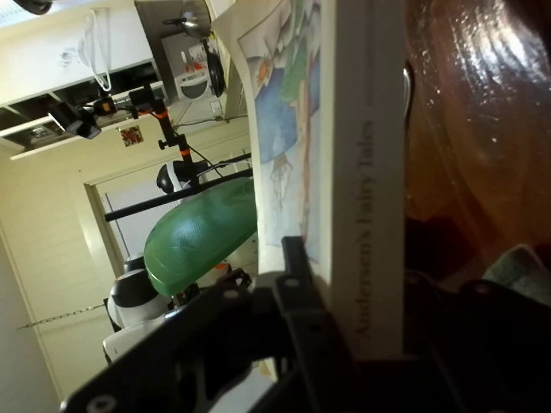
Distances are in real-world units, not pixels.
1. What is the direct line distance between pixel column 4, row 261 and pixel column 488, row 102? No need to be exact. Answer in a sentence.
Going straight from pixel column 4, row 261 to pixel column 488, row 102 covers 322cm.
2. Out of pixel column 49, row 241 and pixel column 179, row 274, which one is the farther away? Answer in a sentence.
Between pixel column 49, row 241 and pixel column 179, row 274, the greater distance from the camera belongs to pixel column 49, row 241.
3. Of pixel column 43, row 319 and pixel column 422, row 51, which has the smaller depth? Answer in a sentence.
Of the two, pixel column 43, row 319 and pixel column 422, row 51, the one nearest the camera is pixel column 422, row 51.
4. What depth does the camera see pixel column 4, row 261 at? No need to be exact. Answer in a sentence.
Along the camera's viewing axis, pixel column 4, row 261 is 276cm out.
5. From where this photo was taken, how far away is pixel column 488, row 102? No need to be exact. Answer in a sentence.
Pixel column 488, row 102 has a depth from the camera of 25cm.
